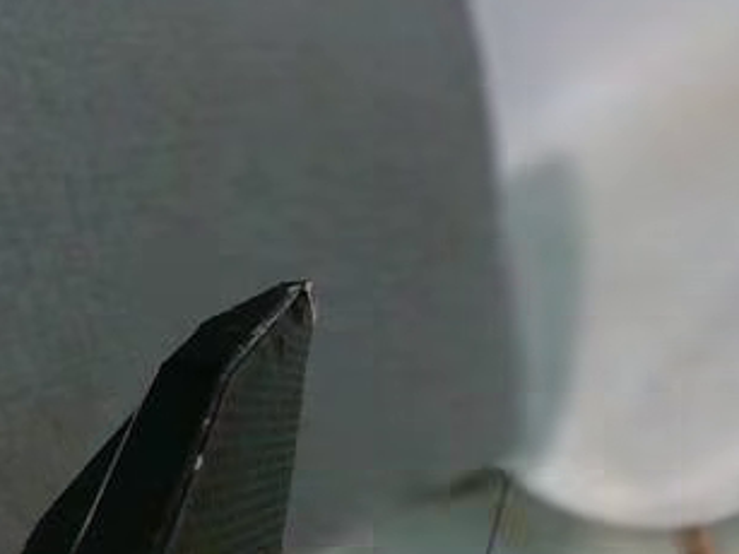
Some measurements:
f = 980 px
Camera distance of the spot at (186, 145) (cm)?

The spot at (186, 145) sits about 35.4 cm away.

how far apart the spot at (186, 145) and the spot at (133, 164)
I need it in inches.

1.2 in or so.

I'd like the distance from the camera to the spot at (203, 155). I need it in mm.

Depth: 361 mm.

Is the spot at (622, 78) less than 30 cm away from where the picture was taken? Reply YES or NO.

NO

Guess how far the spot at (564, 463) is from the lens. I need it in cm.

Approximately 54.1 cm.

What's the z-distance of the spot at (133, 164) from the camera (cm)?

I'd estimate 32.9 cm.

